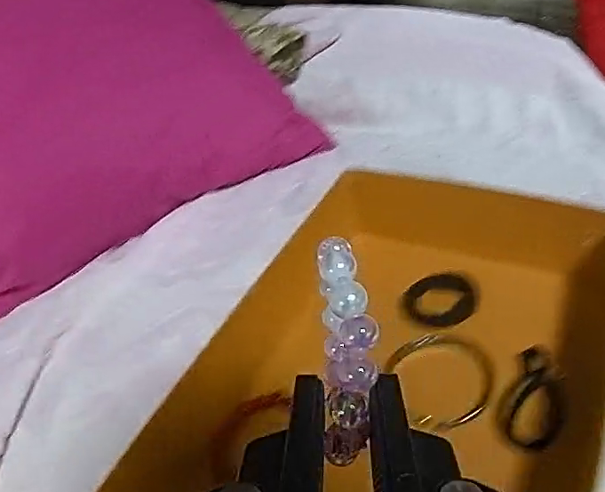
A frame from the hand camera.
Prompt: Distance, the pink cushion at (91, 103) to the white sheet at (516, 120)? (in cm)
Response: Roughly 45.5 centimetres

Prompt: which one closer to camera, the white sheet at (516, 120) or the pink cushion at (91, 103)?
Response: The pink cushion

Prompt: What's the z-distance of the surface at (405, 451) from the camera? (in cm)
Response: Roughly 9.1 centimetres

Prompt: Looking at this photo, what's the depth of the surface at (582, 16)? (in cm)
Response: Roughly 79.2 centimetres

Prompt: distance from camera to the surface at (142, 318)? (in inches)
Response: Roughly 15.5 inches

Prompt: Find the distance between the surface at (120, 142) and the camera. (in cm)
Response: Roughly 45.4 centimetres

